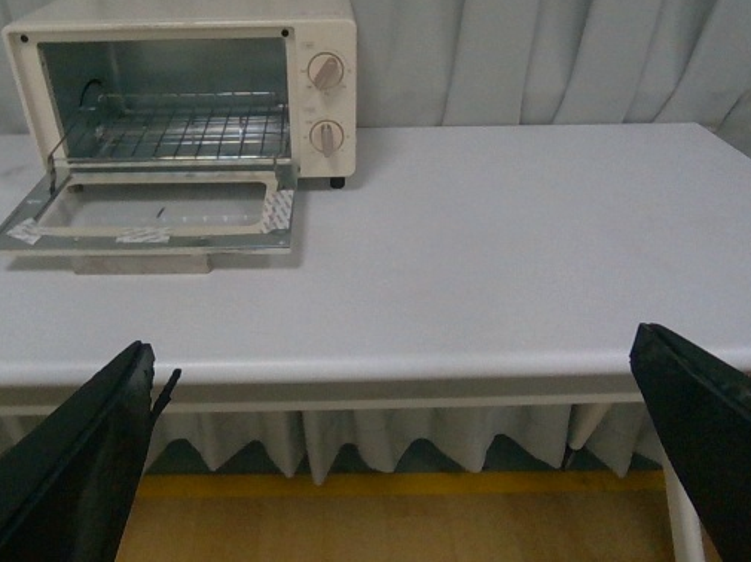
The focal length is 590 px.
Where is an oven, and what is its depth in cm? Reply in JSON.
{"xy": [180, 107], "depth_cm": 79.0}
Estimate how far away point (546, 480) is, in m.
1.12
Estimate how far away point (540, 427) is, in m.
1.02
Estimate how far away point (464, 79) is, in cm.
77.0
